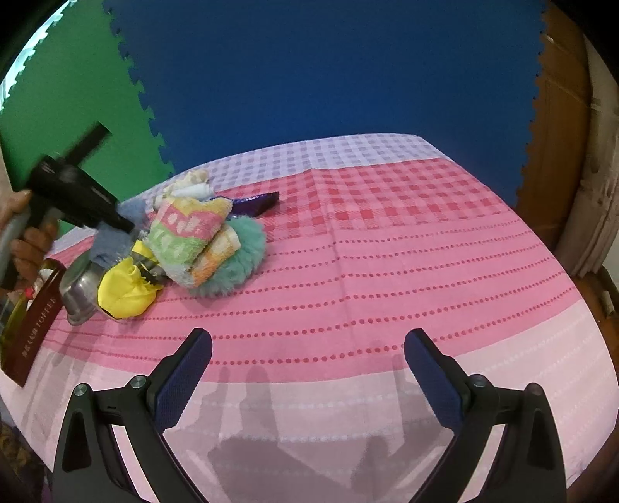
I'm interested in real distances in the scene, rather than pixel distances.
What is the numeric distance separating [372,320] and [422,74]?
1.624 ft

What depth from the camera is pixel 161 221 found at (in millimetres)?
209

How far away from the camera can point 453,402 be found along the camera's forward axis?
0.058 metres

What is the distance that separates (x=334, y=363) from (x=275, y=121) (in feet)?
1.477

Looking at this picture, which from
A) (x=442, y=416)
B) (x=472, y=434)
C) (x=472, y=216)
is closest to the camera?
(x=472, y=434)

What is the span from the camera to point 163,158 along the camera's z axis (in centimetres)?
44.3

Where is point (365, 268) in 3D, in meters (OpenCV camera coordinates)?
(0.043, 0.005, 0.176)

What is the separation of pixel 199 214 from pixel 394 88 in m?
0.446

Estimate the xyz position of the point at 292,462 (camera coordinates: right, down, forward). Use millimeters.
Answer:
(-8, 102, 90)

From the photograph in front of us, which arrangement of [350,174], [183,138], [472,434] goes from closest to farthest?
[472,434] → [350,174] → [183,138]

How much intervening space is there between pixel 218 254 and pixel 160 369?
0.105 m

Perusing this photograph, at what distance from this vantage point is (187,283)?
6.14 inches

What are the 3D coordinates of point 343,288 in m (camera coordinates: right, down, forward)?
(0.025, 0.019, 0.166)

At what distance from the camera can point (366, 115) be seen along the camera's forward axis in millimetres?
405

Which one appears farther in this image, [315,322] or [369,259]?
[369,259]

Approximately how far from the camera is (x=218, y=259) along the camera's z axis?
0.541 feet

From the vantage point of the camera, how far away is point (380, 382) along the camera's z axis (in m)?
0.115

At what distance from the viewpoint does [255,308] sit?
0.552 feet

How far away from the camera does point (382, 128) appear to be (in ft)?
1.385

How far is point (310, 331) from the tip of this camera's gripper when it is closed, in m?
0.020

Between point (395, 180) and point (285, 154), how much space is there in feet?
0.723

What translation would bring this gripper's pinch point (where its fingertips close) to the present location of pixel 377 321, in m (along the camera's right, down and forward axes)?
(0.042, 0.001, 0.013)

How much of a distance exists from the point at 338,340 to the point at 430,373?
0.068 m

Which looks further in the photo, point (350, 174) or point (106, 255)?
point (350, 174)

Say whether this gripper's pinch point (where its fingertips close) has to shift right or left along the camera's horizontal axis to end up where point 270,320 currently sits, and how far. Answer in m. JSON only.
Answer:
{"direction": "left", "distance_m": 0.027}

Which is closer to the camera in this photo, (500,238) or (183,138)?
(500,238)

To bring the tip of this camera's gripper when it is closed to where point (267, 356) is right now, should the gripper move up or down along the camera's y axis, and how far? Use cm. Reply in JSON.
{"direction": "down", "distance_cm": 2.2}
